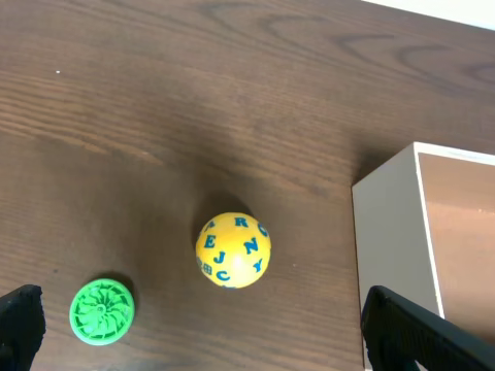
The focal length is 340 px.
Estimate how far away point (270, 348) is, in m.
0.301
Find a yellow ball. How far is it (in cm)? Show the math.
Position in the image: (233, 245)
Opposite edges: (233, 212), (233, 287)
Apparent size = 287 − 212 = 75 px
Physical size ≈ 6.1 cm
Distance from the camera = focal length × physical size / apparent size = 340 × 6.1 / 75 = 27.7 cm
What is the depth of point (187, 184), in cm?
35.5
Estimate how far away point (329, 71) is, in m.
0.444
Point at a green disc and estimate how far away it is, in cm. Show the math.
Position in the image: (103, 302)
Opposite edges: (72, 302), (131, 322)
Apparent size = √((131 − 72)² + (322 − 302)²) = 62 px
Physical size ≈ 5.1 cm
Distance from the camera = focal length × physical size / apparent size = 340 × 5.1 / 62 = 28.0 cm
